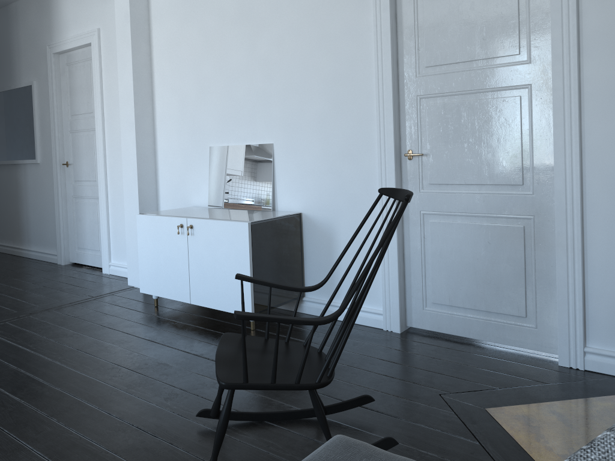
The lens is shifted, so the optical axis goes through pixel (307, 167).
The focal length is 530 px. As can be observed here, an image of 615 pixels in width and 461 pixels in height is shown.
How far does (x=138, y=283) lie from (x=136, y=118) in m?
1.48

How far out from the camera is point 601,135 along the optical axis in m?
2.63

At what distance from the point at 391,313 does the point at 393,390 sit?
839mm

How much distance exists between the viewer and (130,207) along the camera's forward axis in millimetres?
4768

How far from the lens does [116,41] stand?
4773 mm

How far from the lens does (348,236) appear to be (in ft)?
11.7

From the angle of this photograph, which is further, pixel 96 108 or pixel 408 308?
pixel 96 108

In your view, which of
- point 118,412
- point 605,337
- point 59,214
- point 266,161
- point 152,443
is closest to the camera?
point 152,443

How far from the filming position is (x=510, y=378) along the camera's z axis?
264 cm

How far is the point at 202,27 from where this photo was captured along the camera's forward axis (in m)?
4.37

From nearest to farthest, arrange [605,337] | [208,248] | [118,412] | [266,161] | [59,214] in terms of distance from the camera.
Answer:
[118,412] → [605,337] → [208,248] → [266,161] → [59,214]

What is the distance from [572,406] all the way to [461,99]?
5.49ft

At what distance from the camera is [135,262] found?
476 cm

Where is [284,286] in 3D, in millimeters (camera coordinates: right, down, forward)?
(-98, 518, 2299)

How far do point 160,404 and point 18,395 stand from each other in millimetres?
770

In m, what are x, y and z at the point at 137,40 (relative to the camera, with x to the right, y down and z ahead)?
(-1.51, -1.13, 4.69)

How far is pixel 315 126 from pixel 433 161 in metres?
0.89

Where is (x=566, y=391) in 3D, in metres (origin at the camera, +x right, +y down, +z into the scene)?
(1.21, 1.05, 2.48)

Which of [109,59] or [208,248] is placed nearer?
[208,248]

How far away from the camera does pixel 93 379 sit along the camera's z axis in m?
2.81

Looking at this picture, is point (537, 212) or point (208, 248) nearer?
point (537, 212)

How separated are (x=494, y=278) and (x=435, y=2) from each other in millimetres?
1666

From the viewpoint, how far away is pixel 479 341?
3.15m
